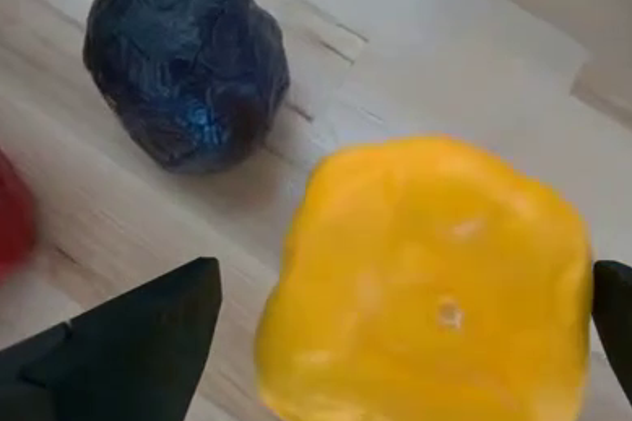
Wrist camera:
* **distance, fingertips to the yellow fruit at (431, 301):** 1.0 centimeters
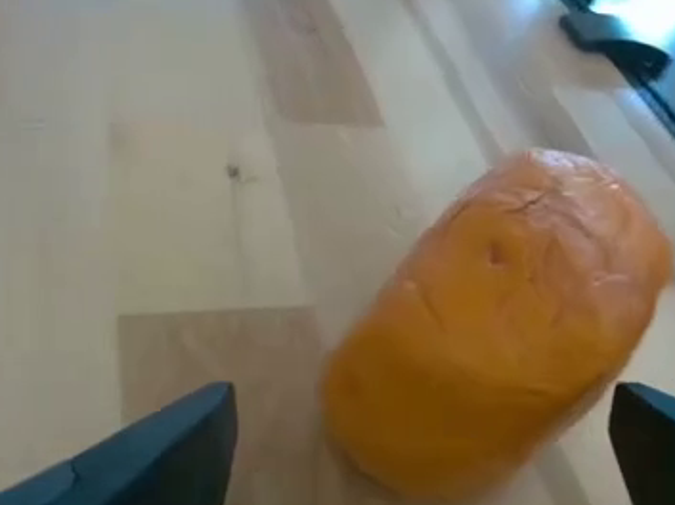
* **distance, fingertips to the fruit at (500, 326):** 2.0 centimeters
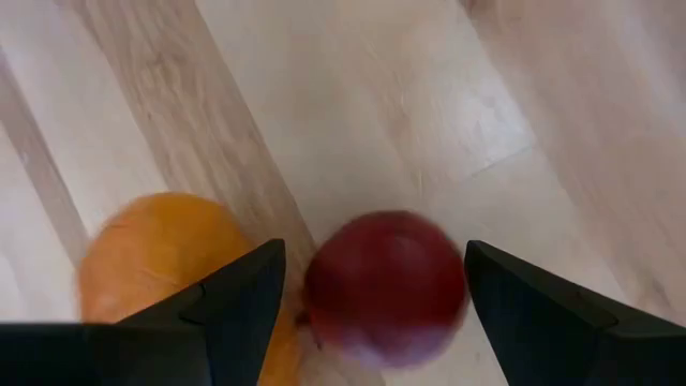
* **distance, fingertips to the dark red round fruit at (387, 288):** 1.3 centimeters
